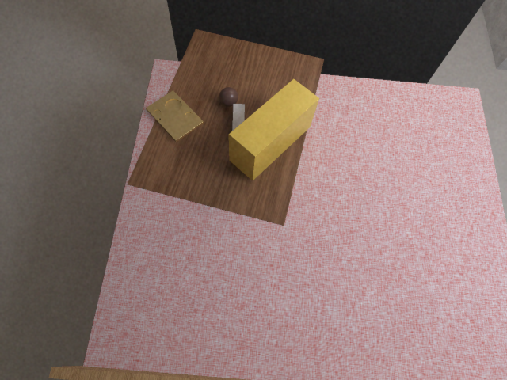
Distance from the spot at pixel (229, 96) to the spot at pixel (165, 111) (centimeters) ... 19.5
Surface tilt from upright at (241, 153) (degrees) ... 0
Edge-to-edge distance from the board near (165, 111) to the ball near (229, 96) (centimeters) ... 7.9
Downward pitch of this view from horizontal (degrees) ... 66
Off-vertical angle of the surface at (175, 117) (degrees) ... 90
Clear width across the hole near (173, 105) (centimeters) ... 5.0
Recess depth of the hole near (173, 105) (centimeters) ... 0.5
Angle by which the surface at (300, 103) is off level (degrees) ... 0
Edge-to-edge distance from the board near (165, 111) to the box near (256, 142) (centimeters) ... 14.3
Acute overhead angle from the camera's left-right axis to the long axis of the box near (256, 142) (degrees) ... 47
